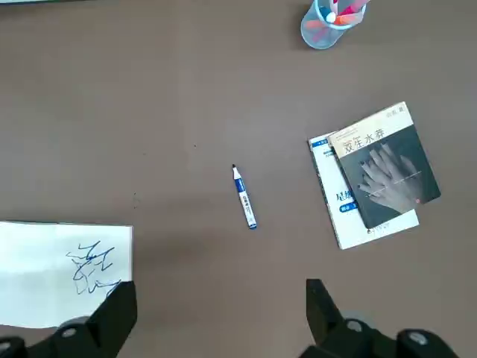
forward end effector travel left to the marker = 43cm
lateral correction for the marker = right
